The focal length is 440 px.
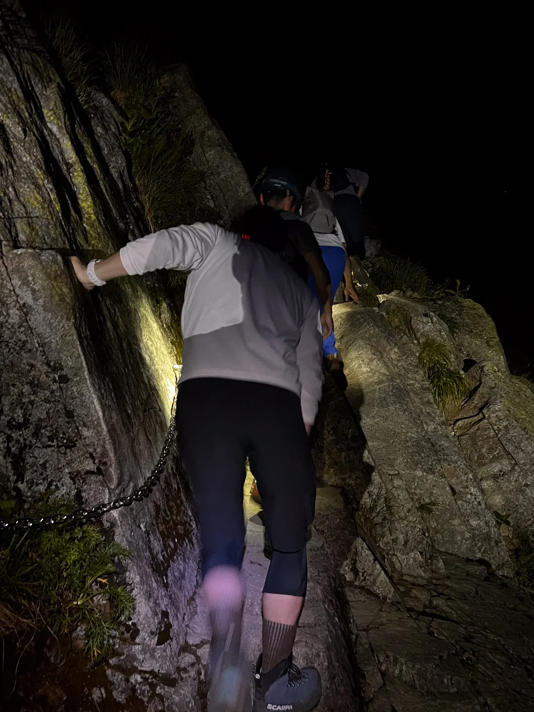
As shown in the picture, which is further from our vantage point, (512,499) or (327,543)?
(512,499)

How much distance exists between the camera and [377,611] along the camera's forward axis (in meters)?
3.20

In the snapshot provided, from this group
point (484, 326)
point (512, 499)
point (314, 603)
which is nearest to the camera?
point (314, 603)

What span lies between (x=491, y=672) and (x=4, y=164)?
4181mm

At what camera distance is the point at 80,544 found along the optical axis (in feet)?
5.77

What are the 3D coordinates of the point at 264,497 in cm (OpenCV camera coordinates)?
(-1, 62, 189)

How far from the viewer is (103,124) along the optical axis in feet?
12.6

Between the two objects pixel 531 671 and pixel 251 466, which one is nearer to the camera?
pixel 251 466

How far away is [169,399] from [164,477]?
0.60 meters

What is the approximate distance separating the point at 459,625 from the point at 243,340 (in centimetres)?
295

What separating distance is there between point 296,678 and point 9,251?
2.31m

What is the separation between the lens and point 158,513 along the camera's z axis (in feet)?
7.41

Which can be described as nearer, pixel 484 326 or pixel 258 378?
pixel 258 378

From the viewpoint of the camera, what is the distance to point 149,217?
412cm

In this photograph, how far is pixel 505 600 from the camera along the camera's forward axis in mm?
3826

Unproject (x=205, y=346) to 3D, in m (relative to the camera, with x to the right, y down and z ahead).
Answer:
(-0.27, -0.04, 1.93)

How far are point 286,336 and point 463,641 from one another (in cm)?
270

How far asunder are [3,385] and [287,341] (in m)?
1.25

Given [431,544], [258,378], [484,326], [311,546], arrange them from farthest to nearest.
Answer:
1. [484,326]
2. [431,544]
3. [311,546]
4. [258,378]

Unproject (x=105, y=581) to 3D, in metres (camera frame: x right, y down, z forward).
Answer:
(-0.67, 0.94, 1.80)

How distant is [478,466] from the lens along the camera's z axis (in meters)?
5.27

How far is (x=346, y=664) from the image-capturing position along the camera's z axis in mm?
2502

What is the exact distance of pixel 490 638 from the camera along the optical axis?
3234 millimetres
